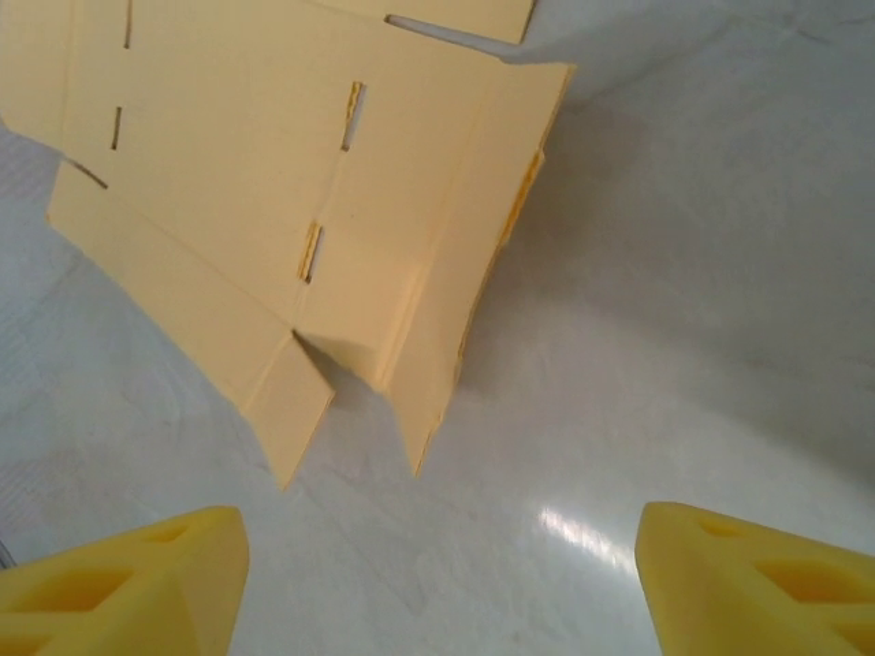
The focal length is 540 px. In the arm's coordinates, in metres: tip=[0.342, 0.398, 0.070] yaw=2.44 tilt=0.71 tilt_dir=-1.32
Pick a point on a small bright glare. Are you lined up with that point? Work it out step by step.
Small bright glare: at (581, 537)
Going straight down, the gripper lands at: (559, 453)
Error right in the picture ≈ 0.006 m
Error up in the picture ≈ -0.021 m
Picture right, in the arm's axes = (cos(yaw), sin(yaw)) = (cos(2.44), sin(2.44)) = (-0.764, 0.645)
Picture up, in the arm's axes = (-sin(yaw), cos(yaw)) = (-0.645, -0.764)
Move = error right * picture right + error up * picture up = 0.006 * (-0.764, 0.645) + (-0.021) * (-0.645, -0.764) = (0.009, 0.020) m
New position = tip + move = (0.342, 0.398) + (0.009, 0.020) = (0.351, 0.418) m
Length of the move = sqrt(0.009^2 + 0.020^2) = 0.022 m
Lined up (within 0.02 m)? 0.022 >= 0.02, so no
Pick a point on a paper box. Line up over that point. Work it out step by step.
Paper box: at (248, 164)
Going straight down, the gripper lands at: (559, 453)
Error right in the picture ≈ -0.118 m
Error up in the picture ≈ 0.089 m
Picture right, in the arm's axes = (cos(yaw), sin(yaw)) = (cos(2.44), sin(2.44)) = (-0.764, 0.645)
Picture up, in the arm's axes = (-sin(yaw), cos(yaw)) = (-0.645, -0.764)
Move = error right * picture right + error up * picture up = -0.118 * (-0.764, 0.645) + 0.089 * (-0.645, -0.764) = (0.033, -0.144) m
New position = tip + move = (0.342, 0.398) + (0.033, -0.144) = (0.375, 0.254) m
Length of the move = sqrt(0.033^2 + (-0.144)^2) = 0.148 m
Lined up before moving (within 0.02 m)? 0.148 >= 0.02, so no
